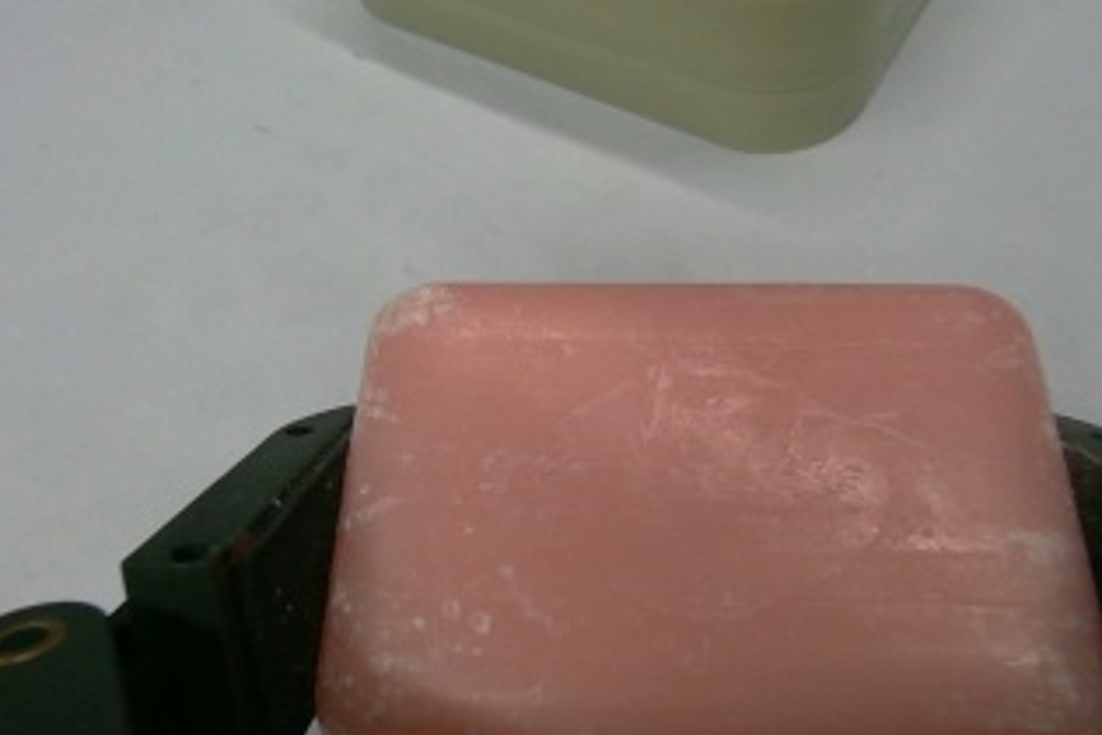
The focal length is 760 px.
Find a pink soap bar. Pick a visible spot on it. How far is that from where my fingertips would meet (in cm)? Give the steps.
Where the fingertips would meet: pixel (685, 464), depth ≈ 11.2 cm
Pink soap bar: pixel (711, 558), depth ≈ 7.0 cm
Forward = object depth − fingertip depth = 7.0 − 11.2 = -4.2 cm
Right of the fingertips ≈ -0.1 cm
Down from the fingertips ≈ 0.6 cm
Distance = √(forward² + right² + down²) = √((-4.2)² + (-0.1)² + 0.6²) = 4.2 cm
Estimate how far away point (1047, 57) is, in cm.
15.1
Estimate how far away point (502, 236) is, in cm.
14.3
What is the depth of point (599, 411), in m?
0.076
